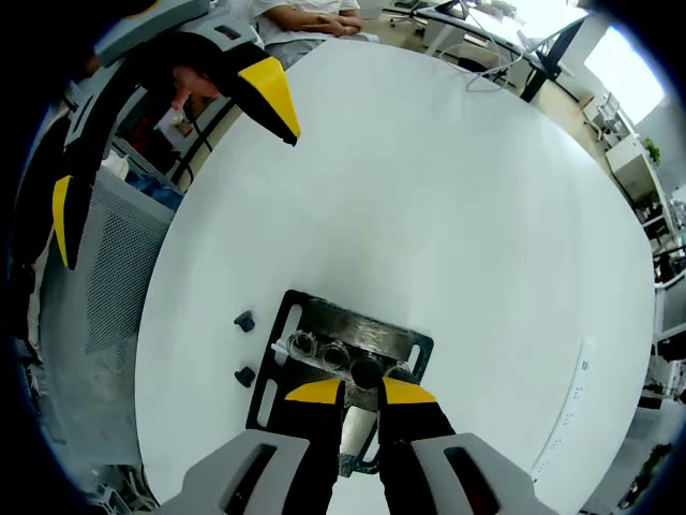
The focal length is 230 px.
Compared with point (276, 225), is point (381, 367) closer to the camera? Write 1 for yes and 0 for no.
Answer:
1
Which is closer: point (255, 244), point (509, 146)?
Answer:
point (255, 244)
Let me know whether point (458, 294) is farther from the camera than 10 cm. Write 1 for yes and 0 for no.
Answer:
1
Point (519, 285): less than 40 cm from camera? Write 1 for yes and 0 for no.
Answer:
1
Distance from point (509, 146) to point (510, 346)? Roughly is fine.
Answer:
28 cm
Point (458, 294) from point (381, 367), distance? Roughly is fine.
Answer:
11 cm
